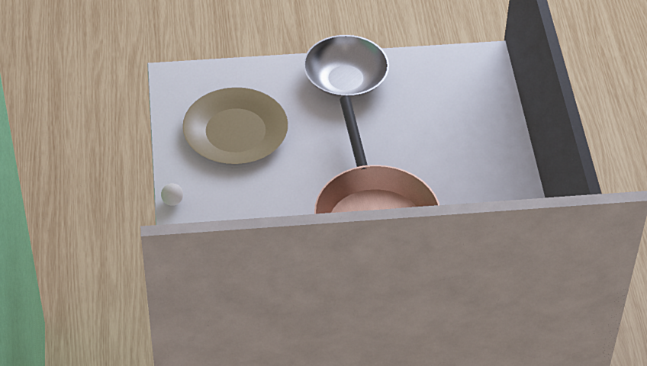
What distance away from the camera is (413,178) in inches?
128.60

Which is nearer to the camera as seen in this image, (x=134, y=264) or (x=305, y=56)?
(x=305, y=56)

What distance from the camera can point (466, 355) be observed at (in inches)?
113.41

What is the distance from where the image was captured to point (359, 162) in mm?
3286

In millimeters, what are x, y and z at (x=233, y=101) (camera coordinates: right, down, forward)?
(-183, -166, 3440)

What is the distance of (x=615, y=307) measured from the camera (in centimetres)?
282.1

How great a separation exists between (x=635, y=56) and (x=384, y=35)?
71.6 cm

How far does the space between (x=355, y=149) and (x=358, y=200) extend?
10.1cm

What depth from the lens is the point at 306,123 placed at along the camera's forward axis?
3.416m

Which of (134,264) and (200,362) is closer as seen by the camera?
(200,362)

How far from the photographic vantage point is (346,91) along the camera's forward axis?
347.2 centimetres

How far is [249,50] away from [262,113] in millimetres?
1411

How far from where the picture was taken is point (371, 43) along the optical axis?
3513 mm

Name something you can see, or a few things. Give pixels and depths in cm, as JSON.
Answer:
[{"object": "plate", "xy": [235, 125], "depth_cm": 340.3}]

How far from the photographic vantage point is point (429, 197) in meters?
3.242

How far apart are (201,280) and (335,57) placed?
3.258ft

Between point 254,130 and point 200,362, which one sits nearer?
point 200,362

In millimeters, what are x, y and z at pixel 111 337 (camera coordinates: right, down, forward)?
(-519, 377, 4140)
